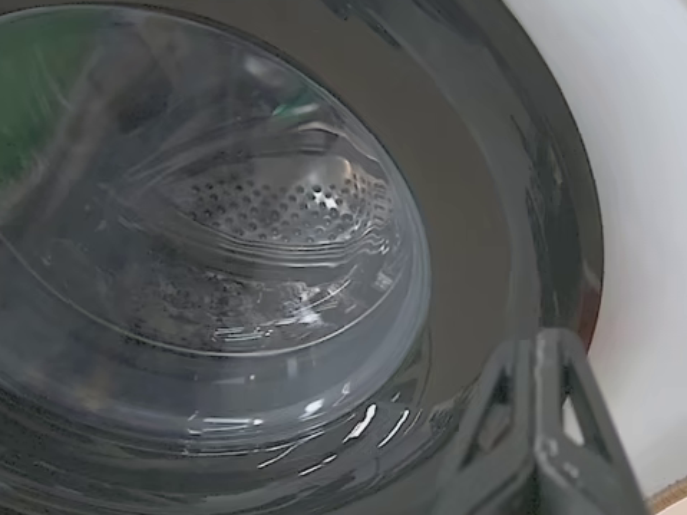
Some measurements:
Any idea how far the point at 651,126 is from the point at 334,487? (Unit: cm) 33.8
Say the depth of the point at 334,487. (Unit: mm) 525
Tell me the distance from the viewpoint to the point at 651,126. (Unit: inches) 13.5
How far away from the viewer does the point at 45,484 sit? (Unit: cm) 53.4
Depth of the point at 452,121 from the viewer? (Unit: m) 0.317
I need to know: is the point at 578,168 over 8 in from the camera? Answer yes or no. yes
